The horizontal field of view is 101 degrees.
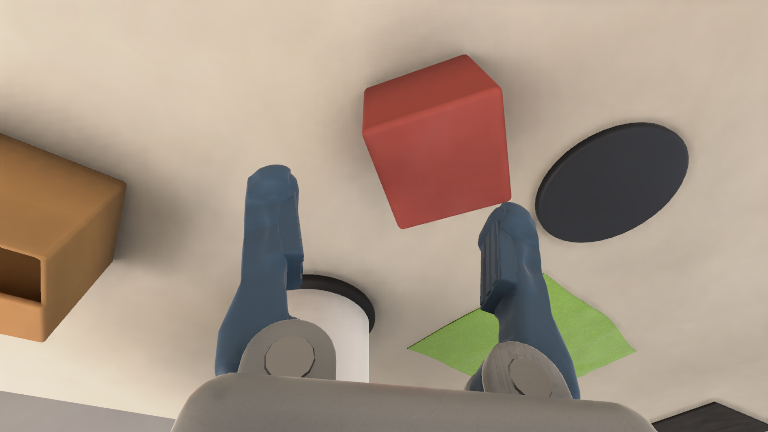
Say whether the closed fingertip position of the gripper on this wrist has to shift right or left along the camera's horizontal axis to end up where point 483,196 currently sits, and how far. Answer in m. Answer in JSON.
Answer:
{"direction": "right", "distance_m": 0.045}

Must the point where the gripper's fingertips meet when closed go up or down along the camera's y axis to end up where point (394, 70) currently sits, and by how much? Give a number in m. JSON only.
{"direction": "up", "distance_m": 0.077}

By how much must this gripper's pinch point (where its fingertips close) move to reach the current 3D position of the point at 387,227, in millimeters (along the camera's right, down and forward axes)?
(-1, 12, 125)

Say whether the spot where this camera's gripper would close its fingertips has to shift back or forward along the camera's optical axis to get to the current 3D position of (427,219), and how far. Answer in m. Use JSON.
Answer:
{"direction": "forward", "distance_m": 0.043}

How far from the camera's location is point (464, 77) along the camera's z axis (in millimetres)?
144

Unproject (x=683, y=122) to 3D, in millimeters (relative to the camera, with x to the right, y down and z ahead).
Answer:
(189, -59, 202)

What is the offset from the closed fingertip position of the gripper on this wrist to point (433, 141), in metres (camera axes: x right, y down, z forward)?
(0.018, -0.029, 0.016)

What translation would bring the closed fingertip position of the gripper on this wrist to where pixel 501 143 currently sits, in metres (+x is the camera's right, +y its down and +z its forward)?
(0.048, -0.028, 0.017)

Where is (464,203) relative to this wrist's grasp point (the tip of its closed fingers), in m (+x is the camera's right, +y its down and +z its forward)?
(0.036, -0.003, 0.037)

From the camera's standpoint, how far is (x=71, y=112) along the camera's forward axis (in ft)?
0.61

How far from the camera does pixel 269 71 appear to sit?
6.87 inches

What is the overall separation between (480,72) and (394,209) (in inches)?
2.91

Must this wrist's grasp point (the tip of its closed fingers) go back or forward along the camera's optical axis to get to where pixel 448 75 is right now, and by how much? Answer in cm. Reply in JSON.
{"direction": "forward", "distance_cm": 3.0}

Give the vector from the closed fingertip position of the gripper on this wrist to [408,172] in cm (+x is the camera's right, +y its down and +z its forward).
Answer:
(0.7, -1.7, 2.5)

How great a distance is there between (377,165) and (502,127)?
5.6cm

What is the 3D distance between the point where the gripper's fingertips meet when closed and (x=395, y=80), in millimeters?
86

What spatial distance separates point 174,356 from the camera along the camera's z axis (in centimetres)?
35.6

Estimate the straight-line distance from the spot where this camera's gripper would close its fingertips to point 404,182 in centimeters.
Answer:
3.1

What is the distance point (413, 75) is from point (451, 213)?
0.08 m

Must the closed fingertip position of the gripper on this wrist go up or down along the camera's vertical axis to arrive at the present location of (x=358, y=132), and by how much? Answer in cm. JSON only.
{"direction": "up", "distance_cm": 4.8}
